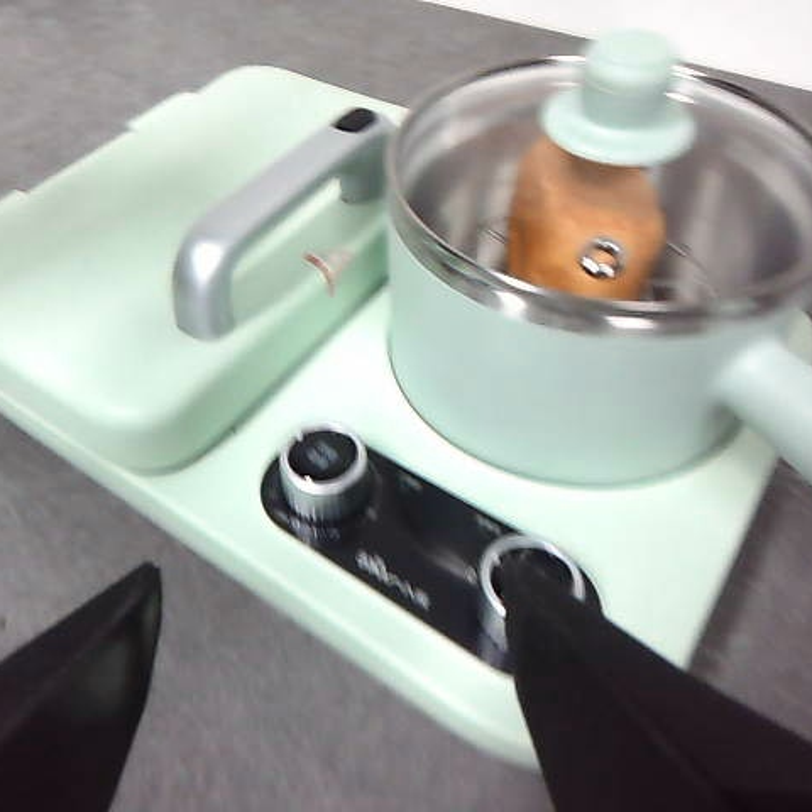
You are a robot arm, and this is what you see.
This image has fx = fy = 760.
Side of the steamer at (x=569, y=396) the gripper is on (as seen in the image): left
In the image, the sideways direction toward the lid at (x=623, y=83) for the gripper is right.
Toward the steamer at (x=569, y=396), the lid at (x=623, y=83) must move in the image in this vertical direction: down.
